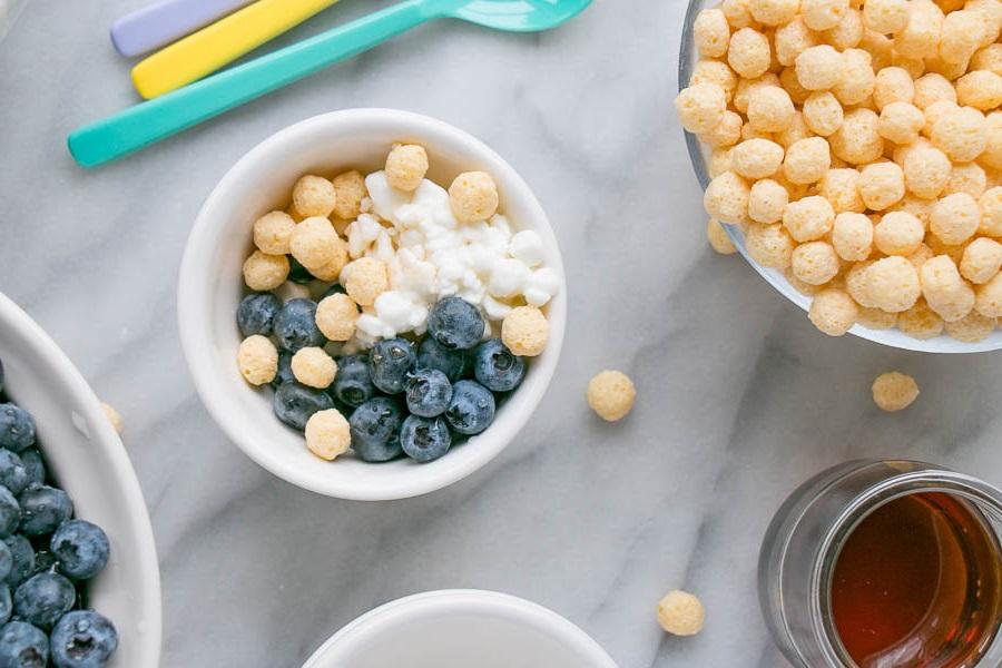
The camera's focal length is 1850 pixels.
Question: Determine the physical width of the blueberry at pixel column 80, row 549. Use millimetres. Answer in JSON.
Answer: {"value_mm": 15}

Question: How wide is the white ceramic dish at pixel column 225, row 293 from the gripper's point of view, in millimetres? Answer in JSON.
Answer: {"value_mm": 106}

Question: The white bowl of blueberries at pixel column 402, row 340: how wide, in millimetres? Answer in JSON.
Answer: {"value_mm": 105}

